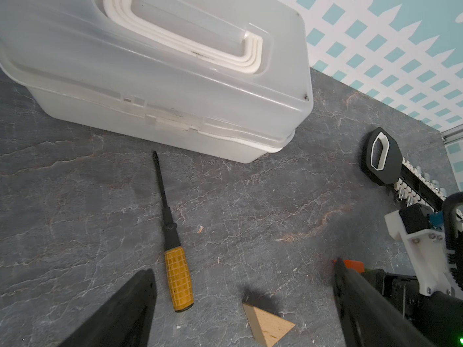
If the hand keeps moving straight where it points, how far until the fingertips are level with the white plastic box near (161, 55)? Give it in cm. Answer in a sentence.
Along the gripper's pointing direction, the white plastic box near (161, 55) lies ahead of the fingertips by 11.6 cm.

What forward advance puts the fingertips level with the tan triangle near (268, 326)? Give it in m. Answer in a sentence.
The axial distance from the jaws to the tan triangle near (268, 326) is 0.071 m.

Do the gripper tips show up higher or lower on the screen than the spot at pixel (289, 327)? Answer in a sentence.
In the picture, the gripper tips appear higher than the spot at pixel (289, 327).

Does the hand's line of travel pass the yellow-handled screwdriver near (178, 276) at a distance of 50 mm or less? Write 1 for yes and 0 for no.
0

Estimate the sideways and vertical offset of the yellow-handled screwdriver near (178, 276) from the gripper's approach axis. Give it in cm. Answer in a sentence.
To center the yellow-handled screwdriver near (178, 276) on the tool axis, the gripper moves 6.2 cm left and 10.6 cm down.

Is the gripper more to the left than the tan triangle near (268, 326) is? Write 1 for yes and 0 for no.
1

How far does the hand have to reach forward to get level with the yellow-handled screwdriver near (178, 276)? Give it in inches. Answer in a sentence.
The yellow-handled screwdriver near (178, 276) lies ahead of the gripper tips, along the gripper axis, by 3.3 in.

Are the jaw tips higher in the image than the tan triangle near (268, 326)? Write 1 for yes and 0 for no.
1.

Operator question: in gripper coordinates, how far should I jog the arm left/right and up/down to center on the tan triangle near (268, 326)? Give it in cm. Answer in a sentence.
Aligning the claw with the tan triangle near (268, 326) in the gripper's own frame takes 2.8 cm right and 16.3 cm down.

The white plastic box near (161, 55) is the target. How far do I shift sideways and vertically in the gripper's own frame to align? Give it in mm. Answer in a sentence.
To line the gripper up with the white plastic box near (161, 55) in its own frame, it should move 59 mm left and 79 mm up.

